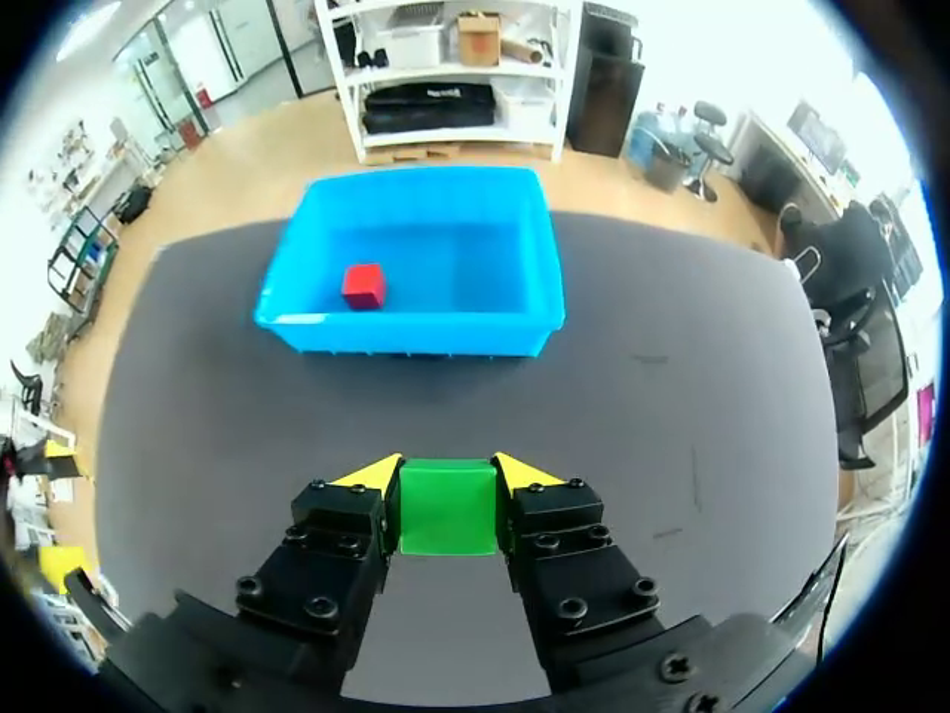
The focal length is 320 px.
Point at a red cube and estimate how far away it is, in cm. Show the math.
Location: (364, 284)
Opposite edges: (343, 287), (385, 287)
Size in the image = 385 - 343 = 42 px
Real size: about 3.7 cm
Depth = focal length * real size / size in the image = 320 * 3.7 / 42 = 28.2 cm
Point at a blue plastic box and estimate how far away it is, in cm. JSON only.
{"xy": [408, 331], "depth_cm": 21.6}
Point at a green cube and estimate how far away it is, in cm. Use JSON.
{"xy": [447, 510], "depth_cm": 9.5}
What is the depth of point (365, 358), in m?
0.265
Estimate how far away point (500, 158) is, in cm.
149.9
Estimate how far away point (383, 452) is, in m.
0.234
